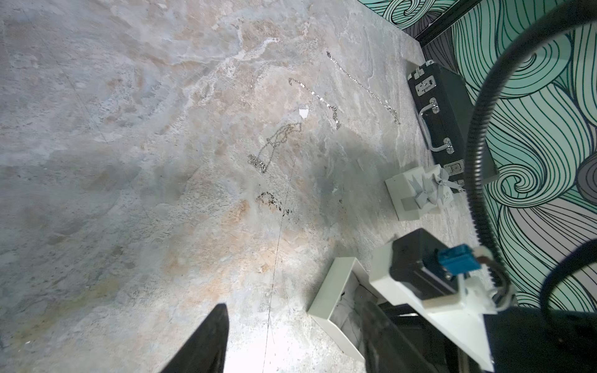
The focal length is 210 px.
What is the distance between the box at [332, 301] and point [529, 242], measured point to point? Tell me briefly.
Close to 66.3 centimetres.

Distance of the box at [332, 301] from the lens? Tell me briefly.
Approximately 22.1 centimetres.

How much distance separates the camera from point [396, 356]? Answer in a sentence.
I'd estimate 6.5 centimetres.

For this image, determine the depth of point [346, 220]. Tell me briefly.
About 29.1 centimetres from the camera.

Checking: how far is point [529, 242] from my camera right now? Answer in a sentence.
That's 54.7 centimetres.

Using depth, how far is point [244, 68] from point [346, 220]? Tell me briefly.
Roughly 22.8 centimetres in a straight line.

